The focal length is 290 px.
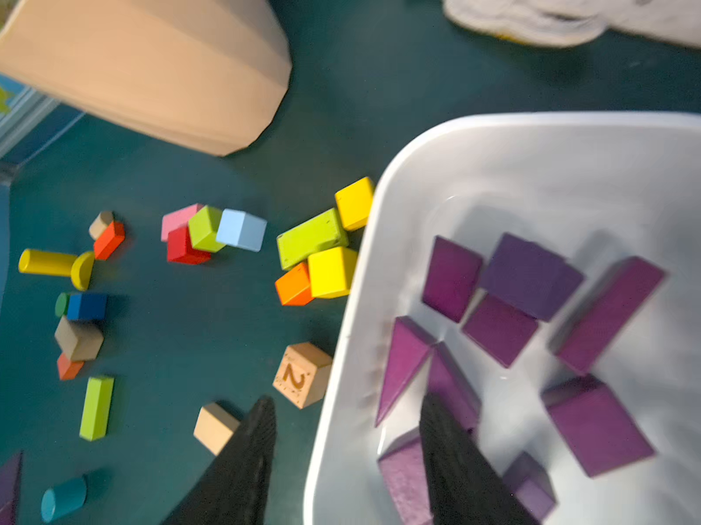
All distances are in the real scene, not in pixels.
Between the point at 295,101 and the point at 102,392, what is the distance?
38.6 cm

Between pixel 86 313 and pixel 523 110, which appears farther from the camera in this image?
pixel 86 313

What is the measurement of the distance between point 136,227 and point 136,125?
183 millimetres

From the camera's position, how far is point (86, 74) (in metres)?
0.200

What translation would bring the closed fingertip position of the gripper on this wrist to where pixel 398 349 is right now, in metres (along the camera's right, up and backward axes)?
(0.032, -0.004, -0.089)

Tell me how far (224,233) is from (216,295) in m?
0.069

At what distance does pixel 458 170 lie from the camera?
18.9 cm

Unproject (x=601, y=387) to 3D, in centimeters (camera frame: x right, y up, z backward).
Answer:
(11.3, -5.2, -13.9)

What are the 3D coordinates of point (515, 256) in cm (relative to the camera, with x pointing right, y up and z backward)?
(8.1, 0.3, -14.8)

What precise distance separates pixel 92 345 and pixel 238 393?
25.0cm

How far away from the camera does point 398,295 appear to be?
0.209 metres

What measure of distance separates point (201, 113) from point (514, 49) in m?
0.258

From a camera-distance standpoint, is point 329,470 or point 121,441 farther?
point 121,441

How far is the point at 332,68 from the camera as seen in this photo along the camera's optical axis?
279 mm

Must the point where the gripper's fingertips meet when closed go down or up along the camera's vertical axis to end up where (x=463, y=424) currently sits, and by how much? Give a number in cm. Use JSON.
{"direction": "down", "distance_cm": 3.4}

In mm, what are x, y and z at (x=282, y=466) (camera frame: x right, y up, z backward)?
(-55, -153, -244)

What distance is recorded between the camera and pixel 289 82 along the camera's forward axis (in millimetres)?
301

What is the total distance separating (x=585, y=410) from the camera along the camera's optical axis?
0.458ft

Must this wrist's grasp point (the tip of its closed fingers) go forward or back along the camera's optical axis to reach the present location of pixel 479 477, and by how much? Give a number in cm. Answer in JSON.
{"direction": "back", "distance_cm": 2.9}

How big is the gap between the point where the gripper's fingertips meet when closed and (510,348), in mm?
103

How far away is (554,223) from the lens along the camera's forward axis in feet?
0.591

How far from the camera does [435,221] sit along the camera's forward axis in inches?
8.49

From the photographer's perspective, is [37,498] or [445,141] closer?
[445,141]

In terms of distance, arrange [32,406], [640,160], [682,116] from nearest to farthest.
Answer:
[682,116] → [640,160] → [32,406]

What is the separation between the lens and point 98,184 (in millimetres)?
455

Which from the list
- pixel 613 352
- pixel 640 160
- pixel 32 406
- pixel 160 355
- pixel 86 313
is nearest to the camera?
pixel 640 160

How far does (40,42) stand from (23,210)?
0.629 meters
